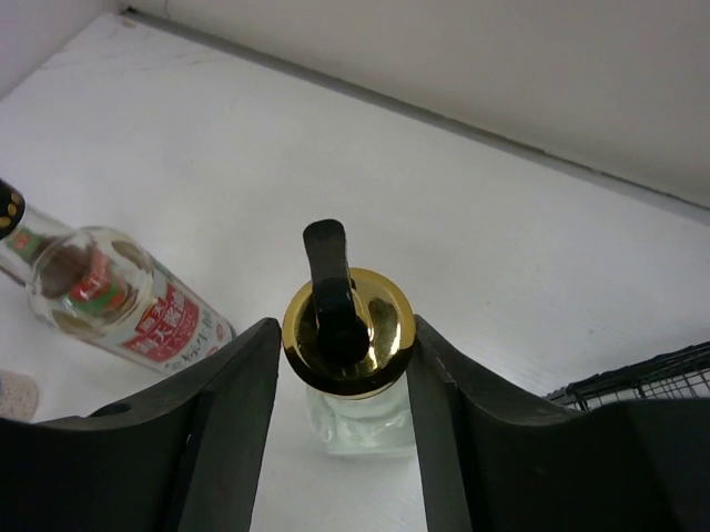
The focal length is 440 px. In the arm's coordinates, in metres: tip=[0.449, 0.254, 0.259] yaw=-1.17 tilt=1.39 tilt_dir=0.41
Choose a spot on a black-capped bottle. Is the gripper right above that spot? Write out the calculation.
Black-capped bottle: at (122, 305)
Where the gripper would land: (341, 325)
Offset right in the picture ≈ -0.126 m
Offset up in the picture ≈ 0.044 m
Picture right, in the arm's axes = (cos(yaw), sin(yaw)) = (cos(-1.17), sin(-1.17)) = (0.390, -0.921)
Picture up, in the arm's axes = (-sin(yaw), cos(yaw)) = (0.921, 0.390)
Move = offset right · picture right + offset up · picture up = -0.126 · (0.390, -0.921) + 0.044 · (0.921, 0.390) = (-0.009, 0.133) m
Goal = tip + move = (0.449, 0.254) + (-0.009, 0.133) = (0.440, 0.387) m
Length of the move = √((-0.009)² + 0.133²) = 0.133 m
Lined up (within 0.02 m)? 0.133 ≥ 0.02, so no
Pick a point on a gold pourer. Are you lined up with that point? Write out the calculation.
Gold pourer: at (347, 324)
Where the gripper would land: (341, 325)
Offset right in the picture ≈ 0.006 m
Offset up in the picture ≈ -0.014 m
Picture right, in the arm's axes = (cos(yaw), sin(yaw)) = (cos(-1.17), sin(-1.17)) = (0.390, -0.921)
Picture up, in the arm's axes = (-sin(yaw), cos(yaw)) = (0.921, 0.390)
Move = offset right · picture right + offset up · picture up = 0.006 · (0.390, -0.921) + (-0.014) · (0.921, 0.390) = (-0.011, -0.011) m
Goal = tip + move = (0.449, 0.254) + (-0.011, -0.011) = (0.438, 0.243) m
Length of the move = √((-0.011)² + (-0.011)²) = 0.016 m
Lined up (within 0.02 m)? 0.016 < 0.02, so yes
